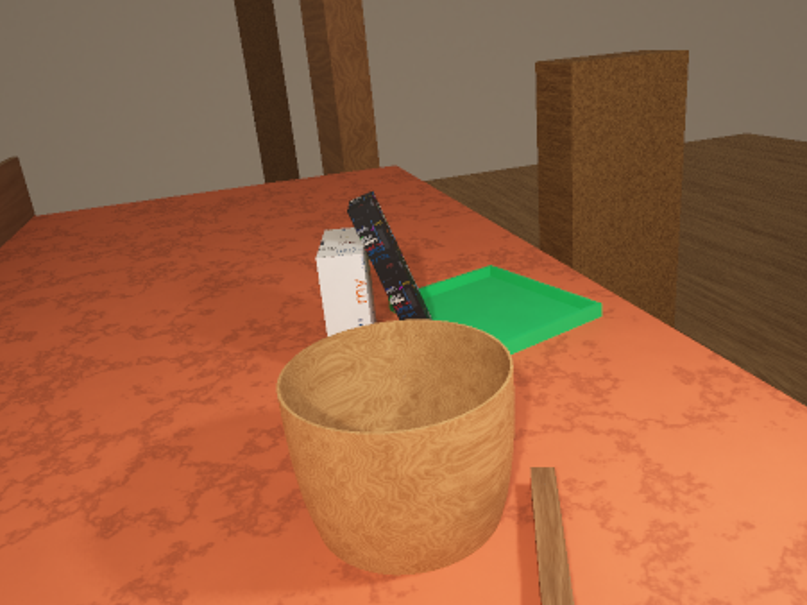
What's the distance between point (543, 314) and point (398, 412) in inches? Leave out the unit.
14
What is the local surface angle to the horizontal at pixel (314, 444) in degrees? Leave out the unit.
89
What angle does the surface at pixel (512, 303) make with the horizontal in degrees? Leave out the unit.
0
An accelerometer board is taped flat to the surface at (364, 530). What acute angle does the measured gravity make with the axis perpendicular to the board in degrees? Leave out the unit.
83
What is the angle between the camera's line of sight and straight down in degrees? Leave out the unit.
68
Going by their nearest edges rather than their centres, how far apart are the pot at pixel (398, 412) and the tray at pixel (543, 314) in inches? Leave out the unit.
7
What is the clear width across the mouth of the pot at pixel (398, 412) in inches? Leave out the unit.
7
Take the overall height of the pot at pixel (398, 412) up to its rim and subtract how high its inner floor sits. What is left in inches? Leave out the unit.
5
